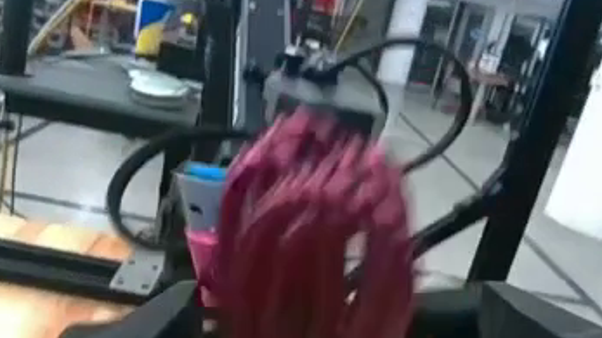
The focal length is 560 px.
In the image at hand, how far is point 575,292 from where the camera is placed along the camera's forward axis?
3.130 meters

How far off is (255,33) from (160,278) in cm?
38.8

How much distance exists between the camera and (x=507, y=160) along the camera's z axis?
0.637 metres

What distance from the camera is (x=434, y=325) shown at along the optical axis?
0.223m

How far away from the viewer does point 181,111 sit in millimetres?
1026

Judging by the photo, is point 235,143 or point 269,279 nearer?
point 269,279

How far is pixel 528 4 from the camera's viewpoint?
14.463 ft

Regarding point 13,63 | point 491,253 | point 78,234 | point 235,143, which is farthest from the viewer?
point 13,63

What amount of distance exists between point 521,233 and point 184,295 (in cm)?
61.9

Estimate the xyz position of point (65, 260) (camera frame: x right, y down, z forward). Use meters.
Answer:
(-0.304, 0.119, 0.712)

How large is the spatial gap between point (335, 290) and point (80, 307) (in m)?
0.615

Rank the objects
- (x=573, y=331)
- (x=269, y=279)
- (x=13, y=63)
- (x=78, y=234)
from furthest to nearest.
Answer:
(x=13, y=63) → (x=78, y=234) → (x=269, y=279) → (x=573, y=331)

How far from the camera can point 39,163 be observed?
328.8 centimetres

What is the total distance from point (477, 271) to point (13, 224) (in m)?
0.632

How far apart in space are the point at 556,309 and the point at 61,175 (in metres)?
3.407

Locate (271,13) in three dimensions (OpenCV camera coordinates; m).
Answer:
(-0.023, -0.120, 0.445)

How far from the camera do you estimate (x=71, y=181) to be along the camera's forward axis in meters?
3.139

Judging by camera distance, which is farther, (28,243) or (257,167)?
(28,243)

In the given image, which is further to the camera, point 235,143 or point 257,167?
point 235,143

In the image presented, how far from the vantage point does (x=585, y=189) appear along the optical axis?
399.1 cm

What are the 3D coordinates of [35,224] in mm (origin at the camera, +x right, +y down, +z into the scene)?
(-383, 81, 799)

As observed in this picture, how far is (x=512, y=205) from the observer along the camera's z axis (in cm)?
64.1

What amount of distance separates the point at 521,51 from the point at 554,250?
5.684 ft
